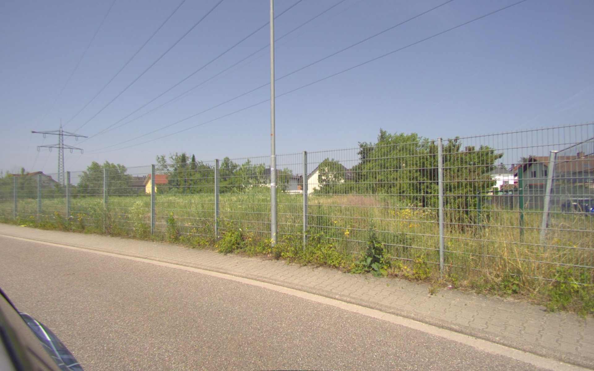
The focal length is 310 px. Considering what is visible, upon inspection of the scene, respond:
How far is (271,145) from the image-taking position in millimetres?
6338

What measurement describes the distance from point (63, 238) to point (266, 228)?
21.1ft

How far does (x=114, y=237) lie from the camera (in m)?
9.15

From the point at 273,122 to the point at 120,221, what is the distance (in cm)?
653

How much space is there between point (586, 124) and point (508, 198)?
110 centimetres

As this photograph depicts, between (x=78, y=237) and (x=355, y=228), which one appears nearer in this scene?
(x=355, y=228)

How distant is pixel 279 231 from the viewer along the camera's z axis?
8.63 metres

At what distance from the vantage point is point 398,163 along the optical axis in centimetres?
2717

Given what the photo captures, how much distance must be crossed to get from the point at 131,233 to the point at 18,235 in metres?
4.59

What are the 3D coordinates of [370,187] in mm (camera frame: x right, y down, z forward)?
(7379, 248, 29278)

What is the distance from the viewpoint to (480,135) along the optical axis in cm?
427

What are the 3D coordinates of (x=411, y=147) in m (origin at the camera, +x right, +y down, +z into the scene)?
(10.93, -3.33, 28.25)

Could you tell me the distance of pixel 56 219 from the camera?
1167 cm

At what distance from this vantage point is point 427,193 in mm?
12744

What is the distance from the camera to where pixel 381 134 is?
4701 cm

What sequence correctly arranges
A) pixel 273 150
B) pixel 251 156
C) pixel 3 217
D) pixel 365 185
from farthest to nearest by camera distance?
pixel 365 185 → pixel 3 217 → pixel 251 156 → pixel 273 150

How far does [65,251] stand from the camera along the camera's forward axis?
749cm

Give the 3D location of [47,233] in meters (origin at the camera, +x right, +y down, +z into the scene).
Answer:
(-8.38, 1.64, 10.55)

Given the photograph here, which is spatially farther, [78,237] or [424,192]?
[424,192]

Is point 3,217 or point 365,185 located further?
point 365,185

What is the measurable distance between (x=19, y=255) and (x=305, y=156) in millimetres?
6984

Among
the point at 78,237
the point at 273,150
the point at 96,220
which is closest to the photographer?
the point at 273,150

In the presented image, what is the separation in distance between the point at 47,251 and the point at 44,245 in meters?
1.23
